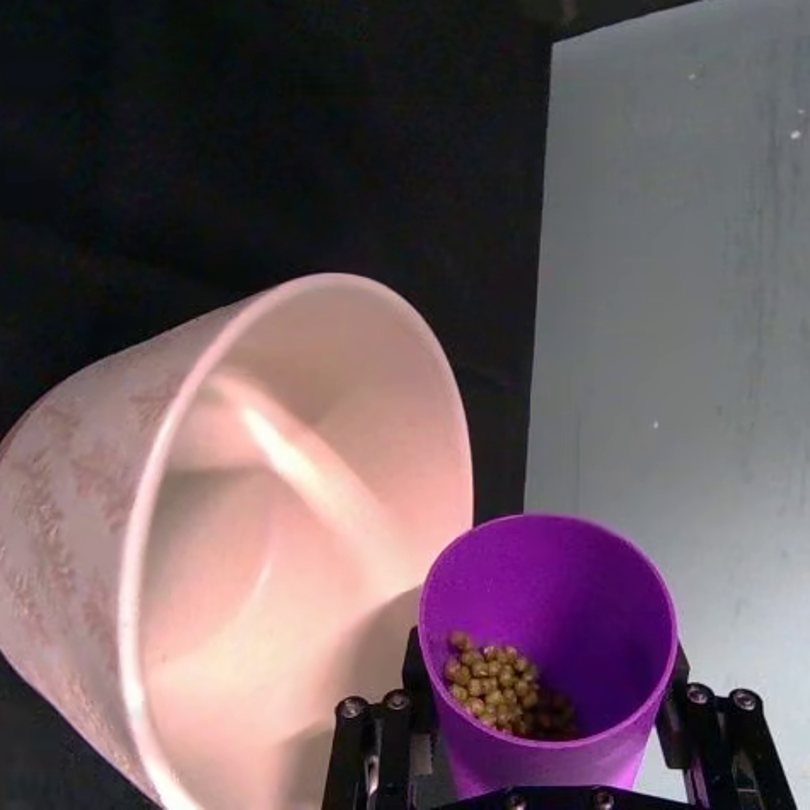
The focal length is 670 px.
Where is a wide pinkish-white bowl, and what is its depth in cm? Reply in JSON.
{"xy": [210, 527], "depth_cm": 20.5}
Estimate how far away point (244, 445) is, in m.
0.216
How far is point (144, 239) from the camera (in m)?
0.202
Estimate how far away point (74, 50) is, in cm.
18.1
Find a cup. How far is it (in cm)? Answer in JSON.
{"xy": [555, 587], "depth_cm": 16.5}
